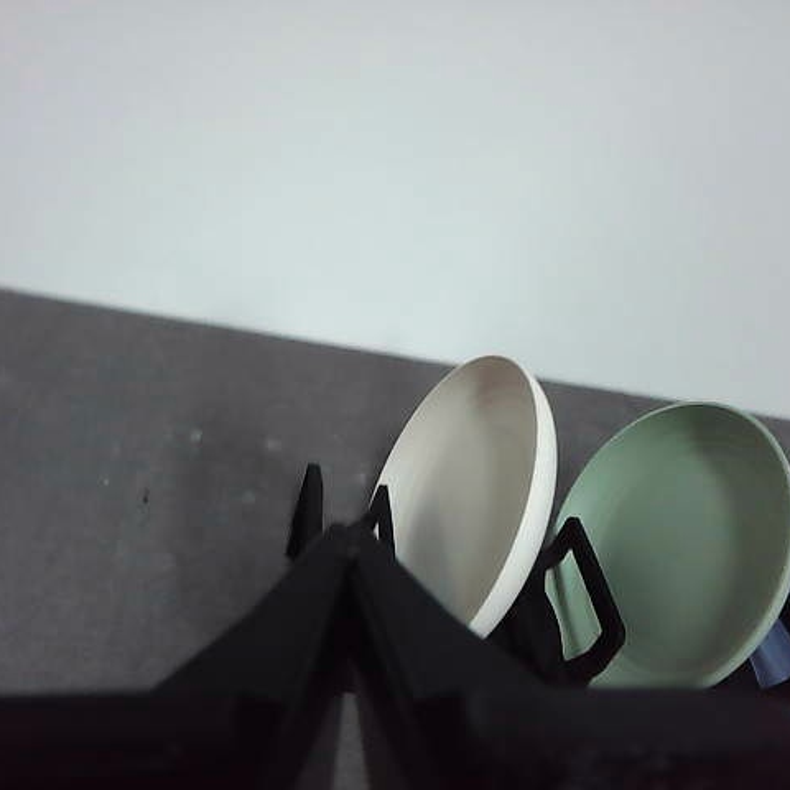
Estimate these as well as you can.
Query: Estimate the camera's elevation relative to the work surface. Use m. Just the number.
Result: 0.388
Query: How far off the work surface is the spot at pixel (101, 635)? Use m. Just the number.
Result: 0.000
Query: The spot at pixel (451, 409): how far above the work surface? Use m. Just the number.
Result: 0.122
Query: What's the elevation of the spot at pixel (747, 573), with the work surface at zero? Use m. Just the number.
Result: 0.130
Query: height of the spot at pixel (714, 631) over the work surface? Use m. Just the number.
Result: 0.098
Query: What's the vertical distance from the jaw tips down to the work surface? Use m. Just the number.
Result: 0.298
